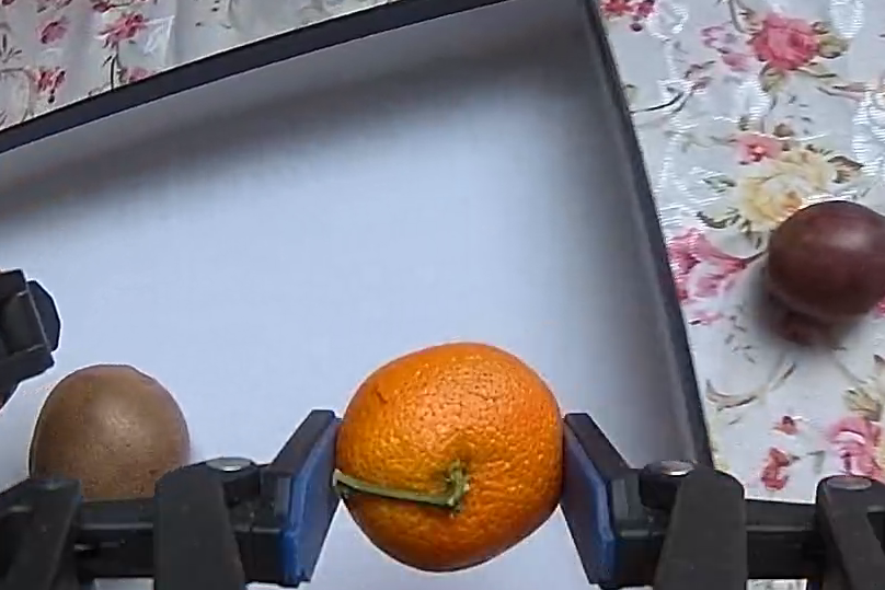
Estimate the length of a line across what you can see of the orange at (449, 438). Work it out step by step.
Actual size ≈ 3.7 cm
Endpoints: (449, 344), (449, 571)
Apparent size = 571 − 344 = 227 px
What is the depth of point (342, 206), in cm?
25.9
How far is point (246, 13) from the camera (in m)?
0.297
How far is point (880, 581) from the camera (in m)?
0.064
